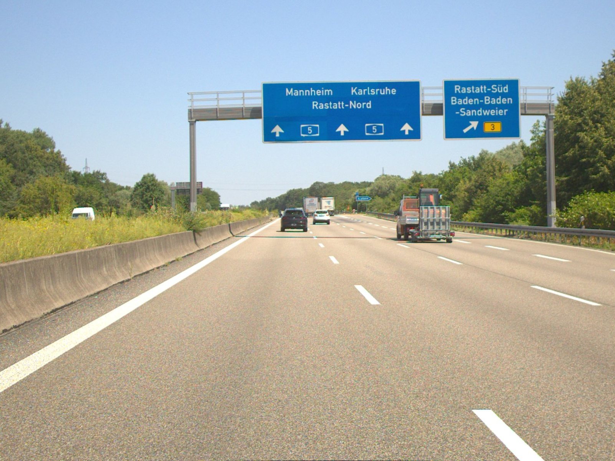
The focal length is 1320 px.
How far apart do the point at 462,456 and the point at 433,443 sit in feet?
1.34

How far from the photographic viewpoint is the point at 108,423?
954 centimetres

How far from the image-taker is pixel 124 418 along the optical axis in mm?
9794

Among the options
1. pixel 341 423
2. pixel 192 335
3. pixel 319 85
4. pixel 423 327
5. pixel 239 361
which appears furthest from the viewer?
pixel 319 85

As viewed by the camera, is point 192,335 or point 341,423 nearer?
point 341,423

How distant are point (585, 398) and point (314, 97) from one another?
66123 millimetres

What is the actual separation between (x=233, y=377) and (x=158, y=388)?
1102 millimetres

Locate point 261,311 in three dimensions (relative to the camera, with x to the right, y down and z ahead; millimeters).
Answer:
(-709, 1237, 20293)

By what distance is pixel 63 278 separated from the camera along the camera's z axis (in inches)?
799

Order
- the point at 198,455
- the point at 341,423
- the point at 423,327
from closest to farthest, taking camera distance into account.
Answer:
the point at 198,455 < the point at 341,423 < the point at 423,327

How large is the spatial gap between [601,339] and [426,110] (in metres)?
61.0

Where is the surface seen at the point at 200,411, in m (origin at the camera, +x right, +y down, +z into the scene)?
(-0.82, 1.37, 10.08)

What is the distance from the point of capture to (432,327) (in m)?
17.5

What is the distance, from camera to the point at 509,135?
76.5 meters

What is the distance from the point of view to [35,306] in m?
17.7

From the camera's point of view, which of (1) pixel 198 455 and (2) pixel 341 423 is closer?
(1) pixel 198 455

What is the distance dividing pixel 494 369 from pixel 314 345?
2.71 meters

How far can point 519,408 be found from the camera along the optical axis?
10.3 meters

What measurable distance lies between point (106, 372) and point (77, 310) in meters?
7.25

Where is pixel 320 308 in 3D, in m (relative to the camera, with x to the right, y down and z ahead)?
(0.21, 1.22, 20.79)

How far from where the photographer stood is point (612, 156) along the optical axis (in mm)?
77613

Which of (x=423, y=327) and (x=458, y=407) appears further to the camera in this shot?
(x=423, y=327)

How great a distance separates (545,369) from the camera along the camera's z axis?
12.9 metres
